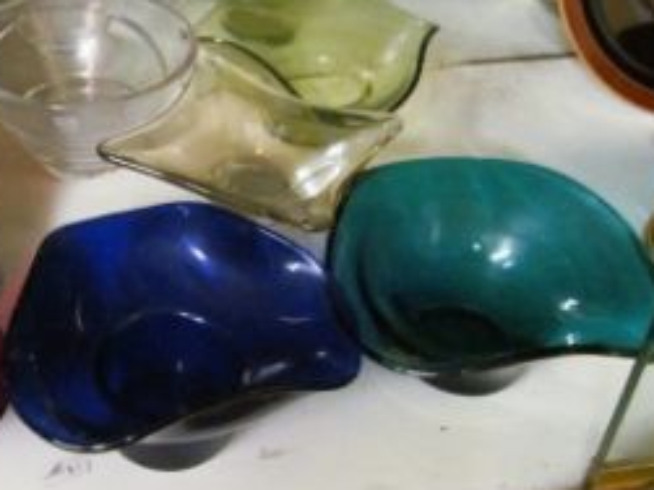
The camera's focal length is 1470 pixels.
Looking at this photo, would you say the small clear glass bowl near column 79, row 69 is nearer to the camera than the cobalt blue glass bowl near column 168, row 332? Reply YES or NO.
NO

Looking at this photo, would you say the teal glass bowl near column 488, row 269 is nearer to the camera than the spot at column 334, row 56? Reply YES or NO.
YES

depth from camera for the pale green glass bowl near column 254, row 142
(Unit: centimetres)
81.5 centimetres

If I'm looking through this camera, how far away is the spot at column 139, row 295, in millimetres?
713 millimetres

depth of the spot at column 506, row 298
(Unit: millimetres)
718 millimetres

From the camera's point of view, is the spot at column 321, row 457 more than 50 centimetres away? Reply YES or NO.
YES

